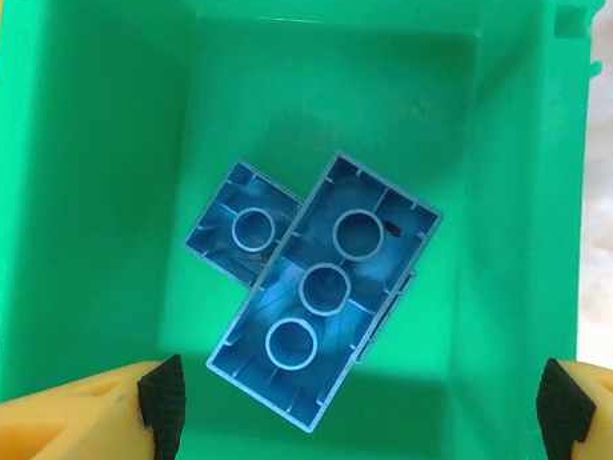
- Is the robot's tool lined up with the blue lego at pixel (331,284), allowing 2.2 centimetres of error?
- yes
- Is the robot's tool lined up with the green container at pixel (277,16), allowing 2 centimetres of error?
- no
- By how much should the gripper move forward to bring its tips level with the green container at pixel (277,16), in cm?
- 12 centimetres more.
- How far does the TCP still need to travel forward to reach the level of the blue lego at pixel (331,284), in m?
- Estimated 0.04 metres.
